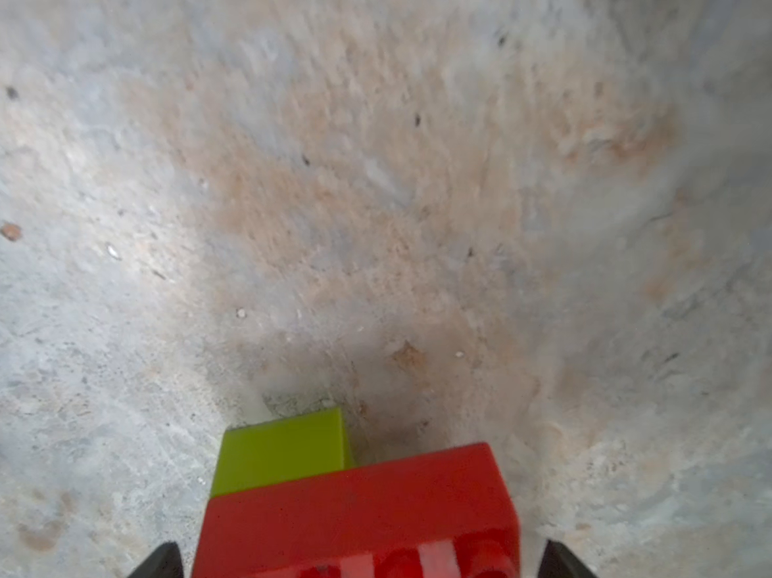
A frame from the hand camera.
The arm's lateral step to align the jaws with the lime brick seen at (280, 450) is 1.9 cm to the left.
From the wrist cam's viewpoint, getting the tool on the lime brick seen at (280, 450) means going up.
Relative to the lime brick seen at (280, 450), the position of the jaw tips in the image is lower.
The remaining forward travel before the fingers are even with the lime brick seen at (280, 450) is 1.8 cm.
